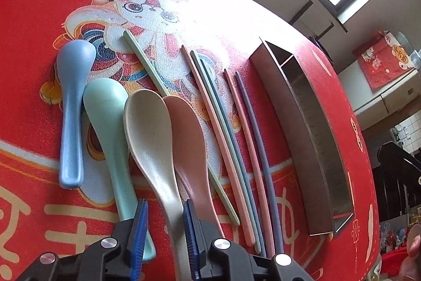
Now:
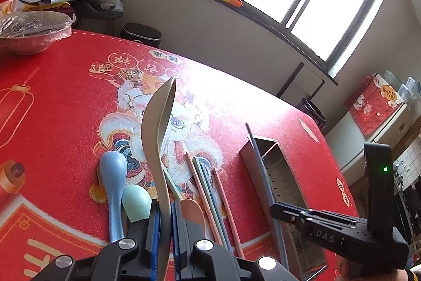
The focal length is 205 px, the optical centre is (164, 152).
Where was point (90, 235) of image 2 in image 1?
[34, 153]
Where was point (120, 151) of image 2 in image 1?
[90, 41]
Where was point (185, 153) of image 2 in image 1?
[180, 46]
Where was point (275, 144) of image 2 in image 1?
[291, 56]
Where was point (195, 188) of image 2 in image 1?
[194, 88]
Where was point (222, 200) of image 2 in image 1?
[231, 108]
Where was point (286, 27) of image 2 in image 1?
out of view
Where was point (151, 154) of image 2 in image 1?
moved
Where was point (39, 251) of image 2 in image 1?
out of view
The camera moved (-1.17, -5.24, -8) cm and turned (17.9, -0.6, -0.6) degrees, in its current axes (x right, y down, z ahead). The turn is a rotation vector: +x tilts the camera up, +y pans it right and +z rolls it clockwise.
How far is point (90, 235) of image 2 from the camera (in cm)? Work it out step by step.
Same point in image 1: (34, 153)
Lens distortion: too large to triangulate
Depth ~ 20.2 cm
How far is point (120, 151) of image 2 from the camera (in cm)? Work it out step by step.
Same point in image 1: (90, 41)
Lens distortion: too large to triangulate
Depth ~ 28.8 cm
